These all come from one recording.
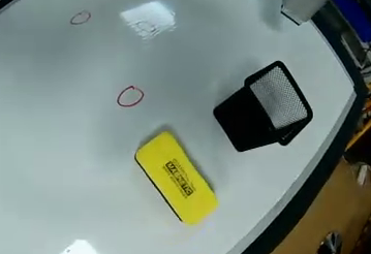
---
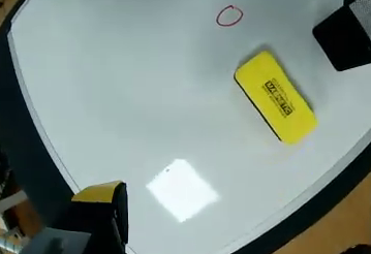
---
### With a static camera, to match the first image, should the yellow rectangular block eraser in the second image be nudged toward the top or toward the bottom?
toward the bottom

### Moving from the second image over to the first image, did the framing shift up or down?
up

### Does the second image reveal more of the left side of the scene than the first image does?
yes

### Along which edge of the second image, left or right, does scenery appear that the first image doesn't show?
left

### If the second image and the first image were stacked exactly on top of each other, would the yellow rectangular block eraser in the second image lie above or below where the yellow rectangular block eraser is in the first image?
above

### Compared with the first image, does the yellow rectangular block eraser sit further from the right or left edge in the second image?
left

